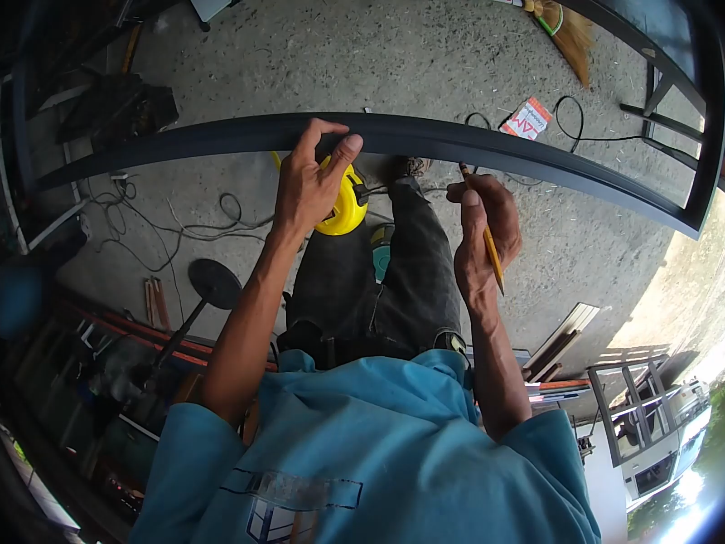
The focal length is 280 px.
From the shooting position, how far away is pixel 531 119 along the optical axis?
829 millimetres

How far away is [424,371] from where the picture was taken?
12.68 inches

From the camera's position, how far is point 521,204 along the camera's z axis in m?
1.042

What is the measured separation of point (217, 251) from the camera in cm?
135.4

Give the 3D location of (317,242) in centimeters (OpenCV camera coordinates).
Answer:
(-9.2, -6.1, 57.1)

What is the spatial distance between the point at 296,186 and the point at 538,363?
6.835ft

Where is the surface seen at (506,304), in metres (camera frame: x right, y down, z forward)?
(0.798, 0.180, 1.390)

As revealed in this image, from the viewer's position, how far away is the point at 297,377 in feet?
1.081

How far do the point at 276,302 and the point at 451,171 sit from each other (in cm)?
96.5

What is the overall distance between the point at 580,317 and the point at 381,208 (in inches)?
56.96

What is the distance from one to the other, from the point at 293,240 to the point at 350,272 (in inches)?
9.93

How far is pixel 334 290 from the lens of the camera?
0.466m

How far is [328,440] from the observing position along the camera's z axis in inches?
7.95

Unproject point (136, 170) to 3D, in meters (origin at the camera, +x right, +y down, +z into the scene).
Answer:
(-1.258, -0.559, 1.083)

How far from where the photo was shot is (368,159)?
109.6 centimetres

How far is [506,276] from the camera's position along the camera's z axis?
1.254 meters

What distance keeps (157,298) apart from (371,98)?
196.1 cm
